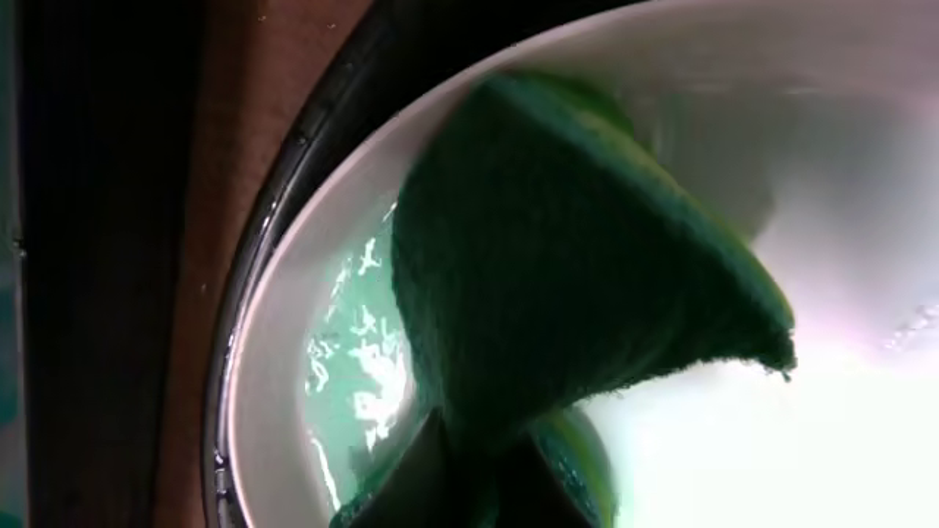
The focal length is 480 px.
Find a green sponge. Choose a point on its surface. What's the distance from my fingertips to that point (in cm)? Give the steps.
Where the fingertips would meet: pixel (467, 433), depth ≈ 9.5 cm
Green sponge: pixel (572, 250), depth ≈ 8.1 cm
Ahead = object depth − fingertip depth = 8.1 − 9.5 = -1.4 cm
Right of the fingertips ≈ 1.8 cm
Down from the fingertips ≈ -3.6 cm
Straight-line distance = √(ahead² + right² + down²) = √((-1.4)² + 1.8² + (-3.6)²) = 4.3 cm
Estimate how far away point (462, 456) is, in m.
0.077
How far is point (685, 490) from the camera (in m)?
0.115
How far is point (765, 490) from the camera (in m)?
0.115
